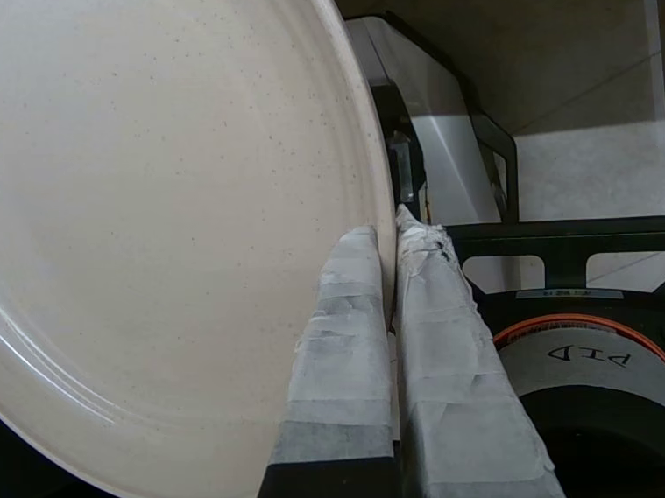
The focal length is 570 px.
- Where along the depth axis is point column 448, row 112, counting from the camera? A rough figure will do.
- 33 inches
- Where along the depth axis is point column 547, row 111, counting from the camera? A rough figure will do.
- 40 inches
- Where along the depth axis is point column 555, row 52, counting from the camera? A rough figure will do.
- 39 inches
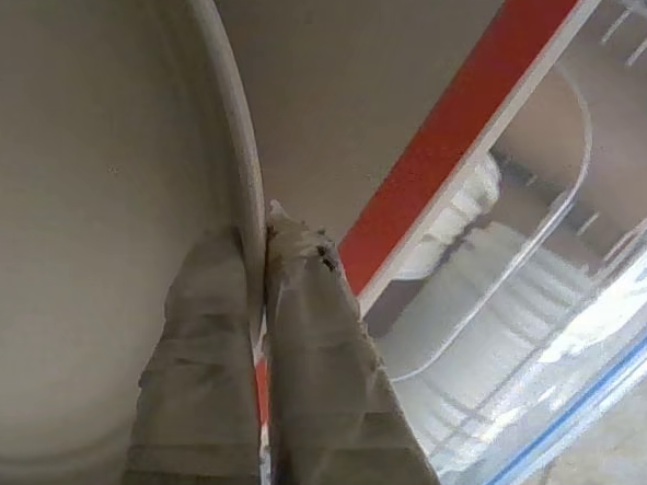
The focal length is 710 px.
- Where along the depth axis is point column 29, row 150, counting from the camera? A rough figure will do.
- 6 inches
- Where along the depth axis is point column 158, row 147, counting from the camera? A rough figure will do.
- 6 inches
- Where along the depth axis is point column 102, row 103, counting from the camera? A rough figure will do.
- 6 inches
